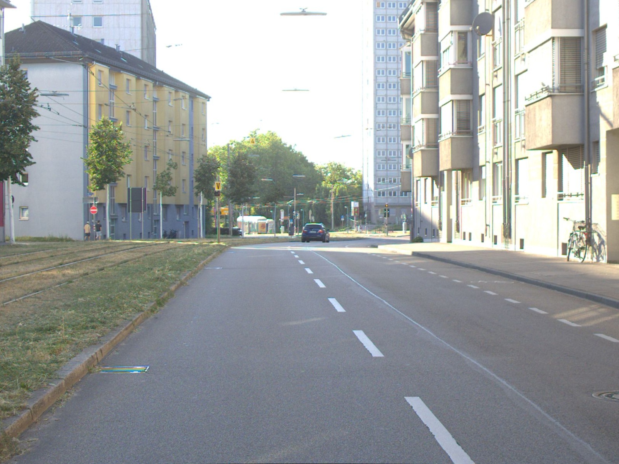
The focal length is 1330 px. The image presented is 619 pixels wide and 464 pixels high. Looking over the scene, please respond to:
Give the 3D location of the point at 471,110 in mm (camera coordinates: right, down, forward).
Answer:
(6433, -4787, 52667)

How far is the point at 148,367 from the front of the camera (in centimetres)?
1285

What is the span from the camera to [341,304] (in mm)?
20978

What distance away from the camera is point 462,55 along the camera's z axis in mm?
53192

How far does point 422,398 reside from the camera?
10552 millimetres

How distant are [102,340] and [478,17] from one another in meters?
40.5

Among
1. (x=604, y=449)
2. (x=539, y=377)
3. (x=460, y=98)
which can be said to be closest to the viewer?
(x=604, y=449)

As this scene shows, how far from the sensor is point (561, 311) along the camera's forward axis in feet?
64.5

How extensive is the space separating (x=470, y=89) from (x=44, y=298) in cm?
3325

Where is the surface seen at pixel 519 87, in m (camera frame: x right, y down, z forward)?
(7.04, -4.81, 44.37)

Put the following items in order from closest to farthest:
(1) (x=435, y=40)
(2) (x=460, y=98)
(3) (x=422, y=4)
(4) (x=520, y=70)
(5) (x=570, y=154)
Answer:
(5) (x=570, y=154)
(4) (x=520, y=70)
(2) (x=460, y=98)
(1) (x=435, y=40)
(3) (x=422, y=4)

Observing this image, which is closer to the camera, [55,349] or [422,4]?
[55,349]

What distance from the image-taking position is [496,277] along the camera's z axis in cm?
2912

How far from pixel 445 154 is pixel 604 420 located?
5381 cm

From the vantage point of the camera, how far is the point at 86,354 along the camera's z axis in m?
13.0

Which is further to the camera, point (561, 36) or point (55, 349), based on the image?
point (561, 36)

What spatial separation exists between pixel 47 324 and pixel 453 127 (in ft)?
133

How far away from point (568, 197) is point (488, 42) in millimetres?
15802

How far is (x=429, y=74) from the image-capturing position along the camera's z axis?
64419mm

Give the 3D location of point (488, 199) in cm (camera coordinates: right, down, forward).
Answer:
(697, -127, 5153)

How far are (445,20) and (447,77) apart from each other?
8.98 ft

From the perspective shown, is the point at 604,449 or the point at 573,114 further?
the point at 573,114

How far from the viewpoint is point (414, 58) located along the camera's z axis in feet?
257
